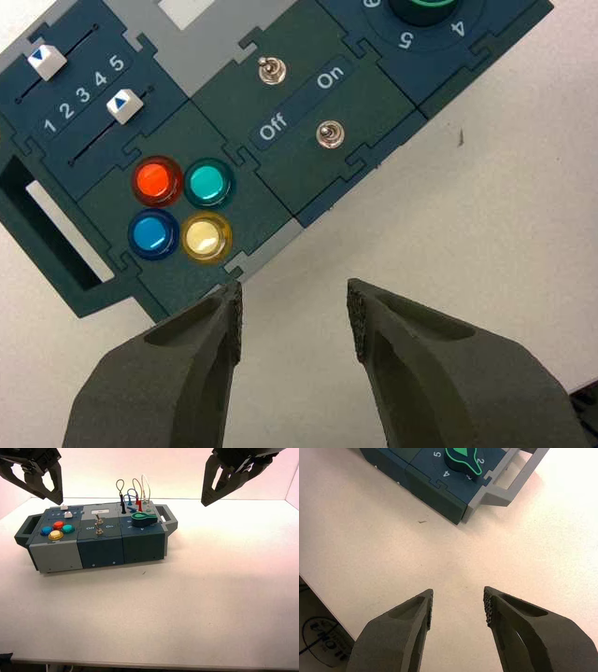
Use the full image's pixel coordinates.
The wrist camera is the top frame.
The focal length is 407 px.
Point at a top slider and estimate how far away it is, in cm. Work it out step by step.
Position in the image: (46, 62)
Edges: (35, 70), (56, 49)
Span in pixels = √((56 - 35)² + (70 - 49)²) = 30 px
Physical span ≈ 1.8 cm
Distance = focal length · physical span / span in pixels = 407 · 1.8 / 30 = 24.4 cm
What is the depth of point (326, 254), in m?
0.332
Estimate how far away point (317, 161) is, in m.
0.248
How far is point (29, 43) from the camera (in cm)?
26.3
